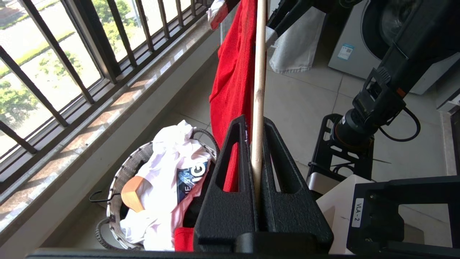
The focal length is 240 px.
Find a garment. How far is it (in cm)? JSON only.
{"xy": [149, 223], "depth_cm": 60.3}
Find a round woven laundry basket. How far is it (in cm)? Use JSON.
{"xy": [141, 155], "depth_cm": 70.8}
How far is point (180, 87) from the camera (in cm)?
109.9
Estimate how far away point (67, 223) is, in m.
0.763
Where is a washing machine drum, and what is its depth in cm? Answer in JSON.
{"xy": [387, 13], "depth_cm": 137.3}
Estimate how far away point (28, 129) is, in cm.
66.7
